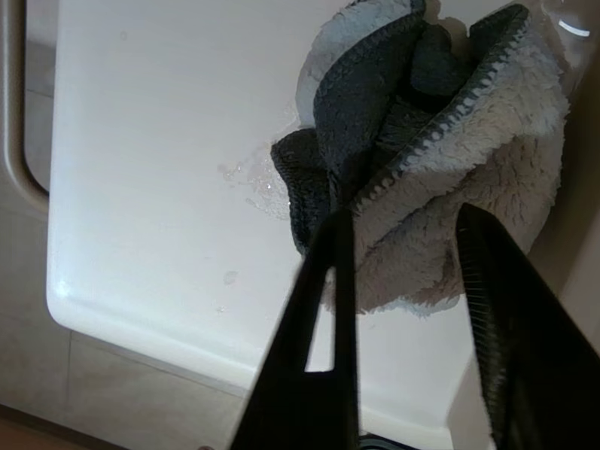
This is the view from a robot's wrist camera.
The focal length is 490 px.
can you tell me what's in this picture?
a black gripper is reaching over a crumpled, fluffy two-tone cloth lying on a smooth surface with some wet spots.
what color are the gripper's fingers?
the gripper's fingers are black.
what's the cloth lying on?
a smooth white surface
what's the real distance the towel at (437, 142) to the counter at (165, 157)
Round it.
15 cm
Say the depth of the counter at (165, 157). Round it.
24 cm
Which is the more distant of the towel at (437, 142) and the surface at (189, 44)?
The surface at (189, 44)
